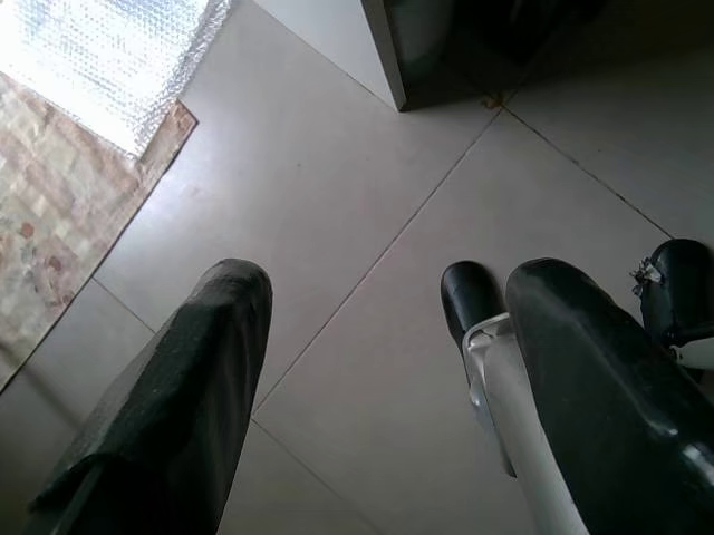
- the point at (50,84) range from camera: 69.4 centimeters.
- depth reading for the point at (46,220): 72.4 centimeters.
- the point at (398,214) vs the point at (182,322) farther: The point at (398,214).
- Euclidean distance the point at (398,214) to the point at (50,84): 57.0 centimeters.
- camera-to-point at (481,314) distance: 57.8 centimeters.
